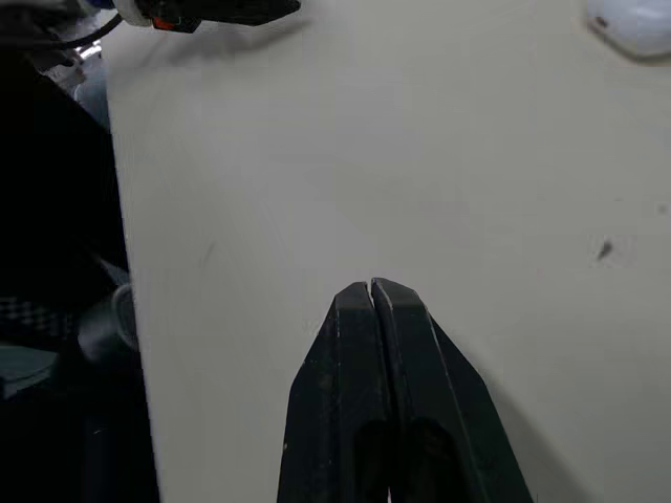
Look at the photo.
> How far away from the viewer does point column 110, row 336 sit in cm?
33.1 centimeters.
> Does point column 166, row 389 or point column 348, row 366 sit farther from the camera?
Point column 166, row 389.
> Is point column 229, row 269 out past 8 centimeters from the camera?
Yes.
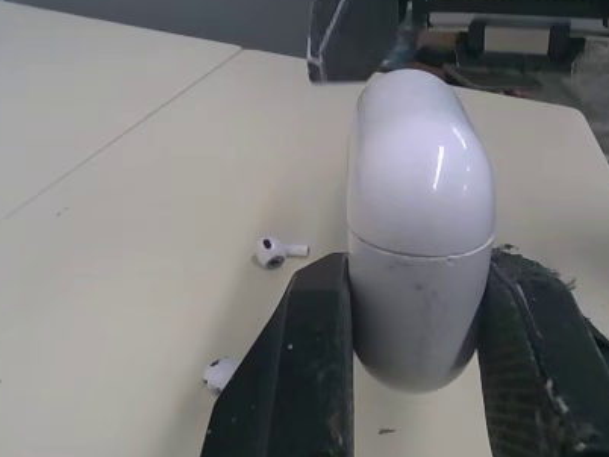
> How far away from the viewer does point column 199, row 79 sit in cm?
56.8 centimeters.
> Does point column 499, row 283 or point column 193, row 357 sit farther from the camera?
Point column 193, row 357.
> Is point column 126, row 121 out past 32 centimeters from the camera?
Yes.
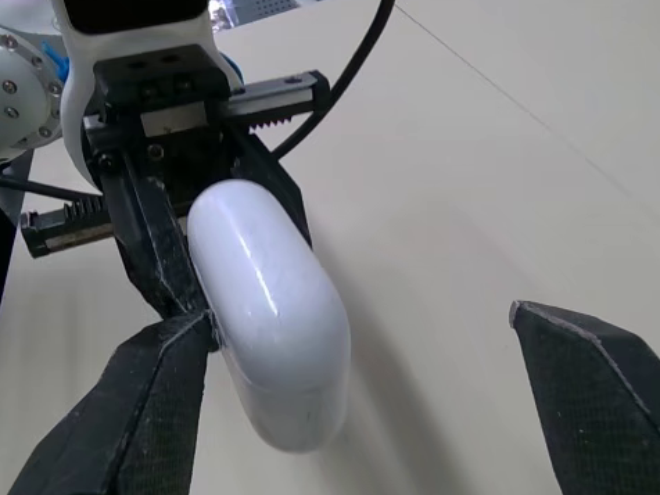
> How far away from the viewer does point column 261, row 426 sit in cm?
10.0 centimeters.
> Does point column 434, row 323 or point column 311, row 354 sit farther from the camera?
Point column 434, row 323.
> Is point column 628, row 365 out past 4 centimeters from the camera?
Yes.
